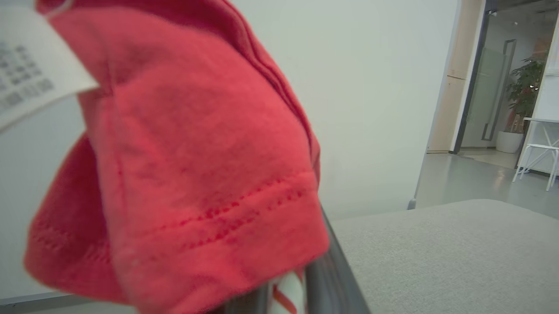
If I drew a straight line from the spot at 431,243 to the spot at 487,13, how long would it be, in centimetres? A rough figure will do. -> 441
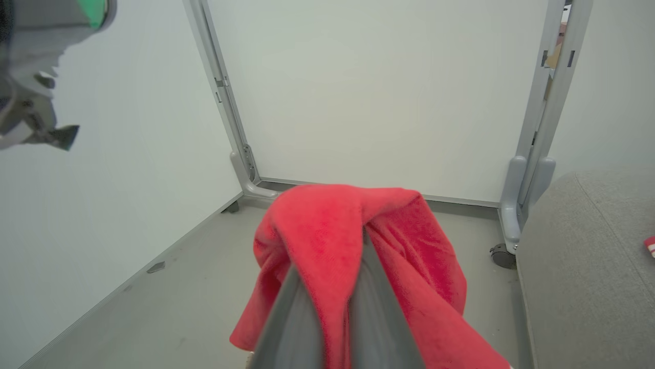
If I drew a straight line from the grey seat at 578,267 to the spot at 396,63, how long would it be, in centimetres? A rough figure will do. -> 60
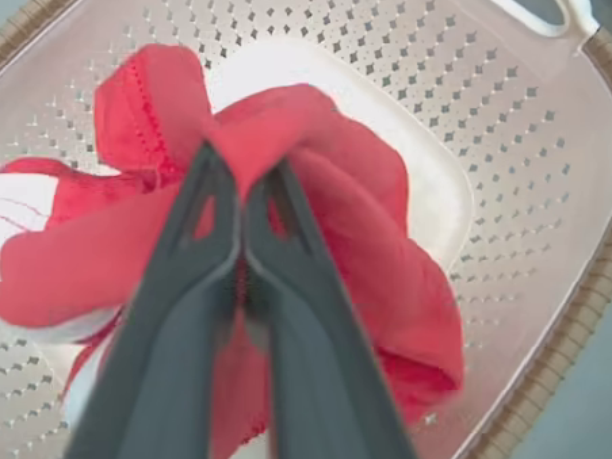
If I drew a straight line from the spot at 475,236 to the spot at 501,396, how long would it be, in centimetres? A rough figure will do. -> 13
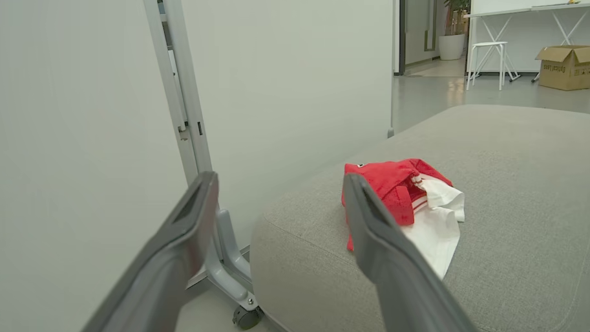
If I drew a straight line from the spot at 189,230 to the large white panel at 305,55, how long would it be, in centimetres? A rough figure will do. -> 102
